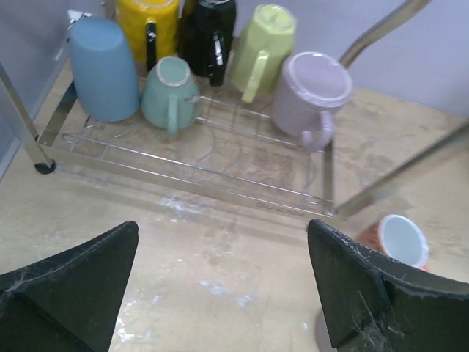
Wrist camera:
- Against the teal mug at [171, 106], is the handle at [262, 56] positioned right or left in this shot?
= right
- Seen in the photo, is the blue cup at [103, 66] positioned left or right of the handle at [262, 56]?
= left
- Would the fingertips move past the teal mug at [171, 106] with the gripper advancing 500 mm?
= yes
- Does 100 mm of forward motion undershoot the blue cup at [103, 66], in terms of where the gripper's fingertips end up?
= yes
